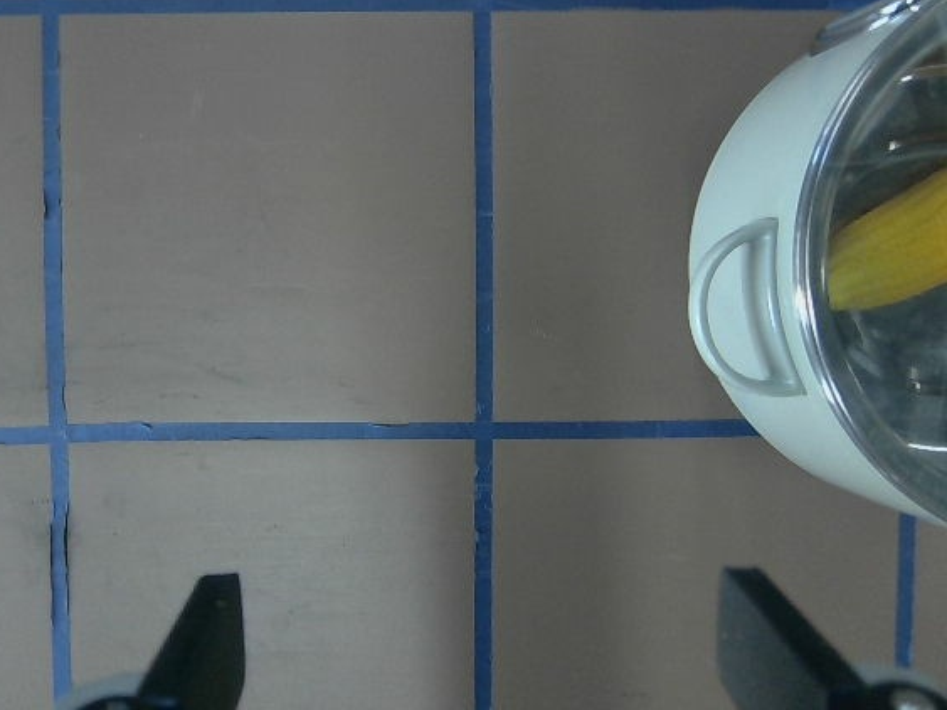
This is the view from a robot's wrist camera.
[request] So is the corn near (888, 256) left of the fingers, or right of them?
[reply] right
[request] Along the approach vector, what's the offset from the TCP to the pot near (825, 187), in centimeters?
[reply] 15 centimeters
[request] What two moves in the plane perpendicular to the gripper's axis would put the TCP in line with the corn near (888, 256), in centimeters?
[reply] 20 centimeters right and 6 centimeters up
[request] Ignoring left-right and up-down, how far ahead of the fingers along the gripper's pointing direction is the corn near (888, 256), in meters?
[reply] 0.19 meters
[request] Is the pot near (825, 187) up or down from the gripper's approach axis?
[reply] up
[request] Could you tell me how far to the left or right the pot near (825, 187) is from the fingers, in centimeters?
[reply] 15 centimeters right
